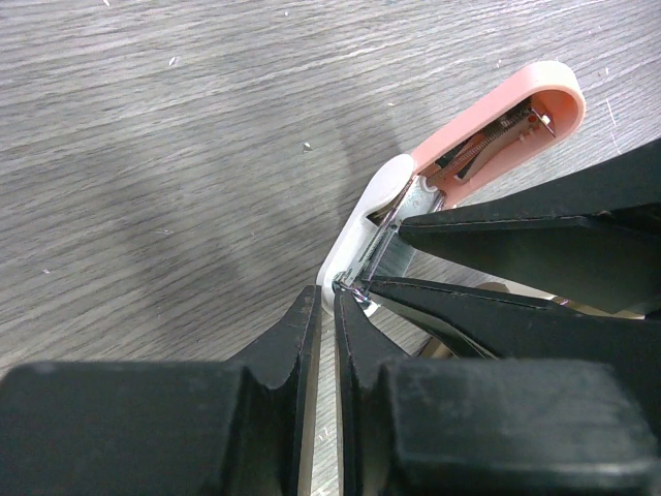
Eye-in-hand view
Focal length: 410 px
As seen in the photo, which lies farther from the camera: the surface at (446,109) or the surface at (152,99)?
surface at (446,109)

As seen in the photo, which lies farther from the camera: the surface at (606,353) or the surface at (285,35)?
surface at (285,35)

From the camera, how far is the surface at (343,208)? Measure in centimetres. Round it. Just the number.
16

